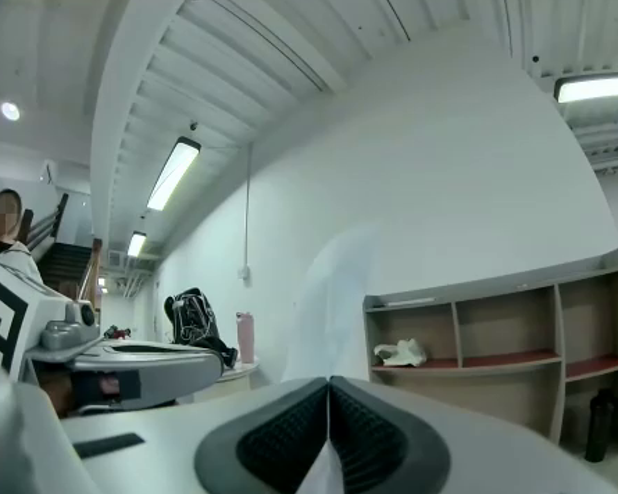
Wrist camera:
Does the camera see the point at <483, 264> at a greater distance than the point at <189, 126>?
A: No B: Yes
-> A
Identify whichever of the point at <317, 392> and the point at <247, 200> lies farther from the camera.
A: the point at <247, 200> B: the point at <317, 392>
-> A
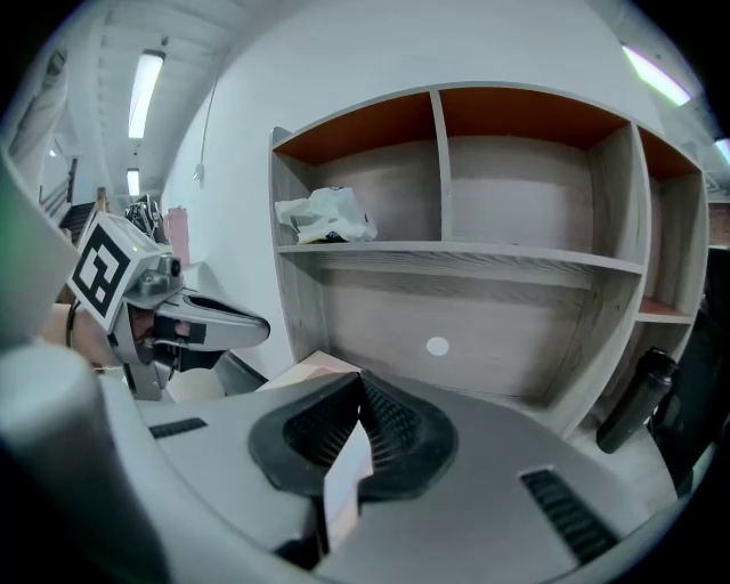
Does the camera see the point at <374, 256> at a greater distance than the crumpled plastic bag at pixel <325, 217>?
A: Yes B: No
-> A
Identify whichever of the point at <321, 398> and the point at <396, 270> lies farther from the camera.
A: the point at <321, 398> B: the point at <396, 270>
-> B
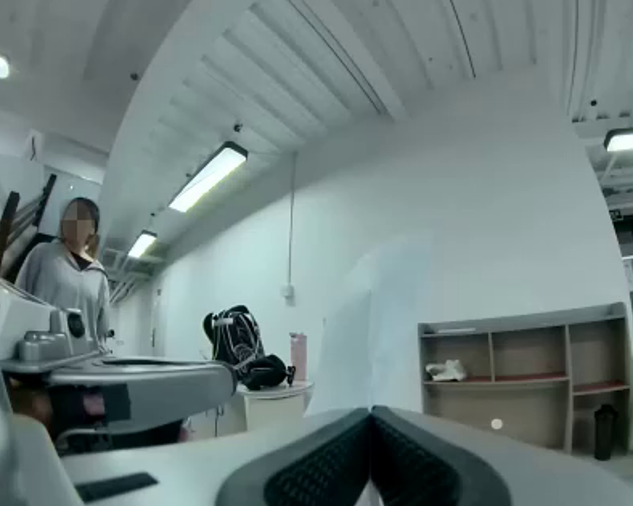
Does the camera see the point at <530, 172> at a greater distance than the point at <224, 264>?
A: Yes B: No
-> B
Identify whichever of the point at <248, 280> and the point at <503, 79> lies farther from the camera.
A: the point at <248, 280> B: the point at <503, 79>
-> A
